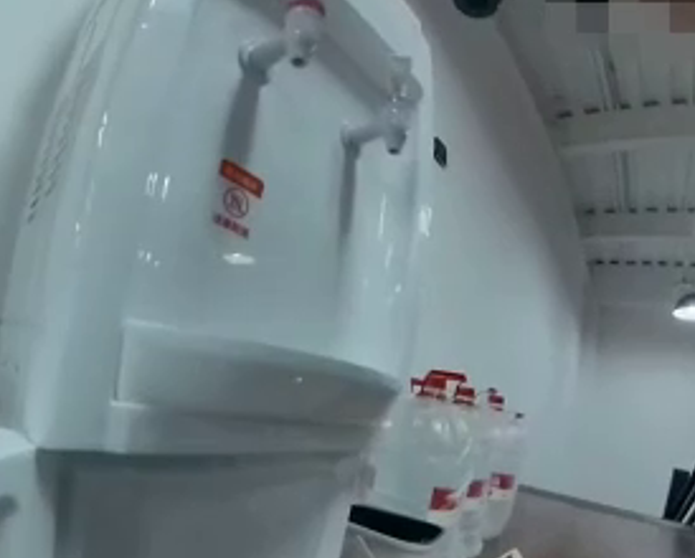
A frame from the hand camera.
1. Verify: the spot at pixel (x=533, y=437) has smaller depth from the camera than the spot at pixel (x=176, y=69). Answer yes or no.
no
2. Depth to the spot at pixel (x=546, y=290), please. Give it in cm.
Depth: 281.8 centimetres.
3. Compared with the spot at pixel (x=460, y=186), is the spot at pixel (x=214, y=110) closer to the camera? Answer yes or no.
yes
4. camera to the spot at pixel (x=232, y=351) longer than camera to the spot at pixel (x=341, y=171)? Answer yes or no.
no
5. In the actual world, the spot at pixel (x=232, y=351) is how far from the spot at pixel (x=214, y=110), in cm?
They're about 15.6 centimetres apart.
